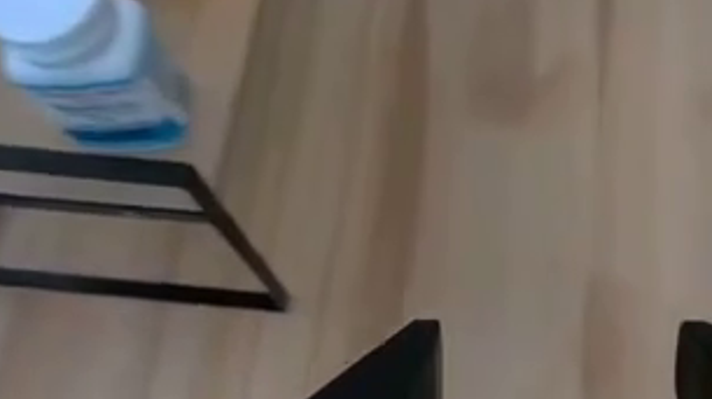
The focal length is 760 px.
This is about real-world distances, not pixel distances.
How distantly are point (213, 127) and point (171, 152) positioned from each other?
0.069 ft

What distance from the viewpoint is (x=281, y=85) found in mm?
537

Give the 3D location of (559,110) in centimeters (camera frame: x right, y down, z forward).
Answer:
(13.8, -6.1, 50.3)

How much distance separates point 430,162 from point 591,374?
0.563ft

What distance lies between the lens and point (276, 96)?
0.534 metres

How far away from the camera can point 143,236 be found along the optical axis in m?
0.505

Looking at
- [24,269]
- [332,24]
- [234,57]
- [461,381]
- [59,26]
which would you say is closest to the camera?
[59,26]

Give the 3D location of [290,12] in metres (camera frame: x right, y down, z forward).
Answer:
(-0.043, -0.132, 0.561)

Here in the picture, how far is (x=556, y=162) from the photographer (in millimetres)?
488

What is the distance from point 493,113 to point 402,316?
0.152 metres

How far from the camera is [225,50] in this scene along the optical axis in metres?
0.372

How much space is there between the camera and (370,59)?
0.537 meters

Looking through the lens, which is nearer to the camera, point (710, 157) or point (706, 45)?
point (710, 157)

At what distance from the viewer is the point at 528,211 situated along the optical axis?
477 millimetres

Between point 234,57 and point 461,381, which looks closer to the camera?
point 234,57

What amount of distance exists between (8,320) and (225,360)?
13.4 cm

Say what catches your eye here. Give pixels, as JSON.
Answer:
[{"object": "clear bottles", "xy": [80, 45]}]

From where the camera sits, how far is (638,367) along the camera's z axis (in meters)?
0.428
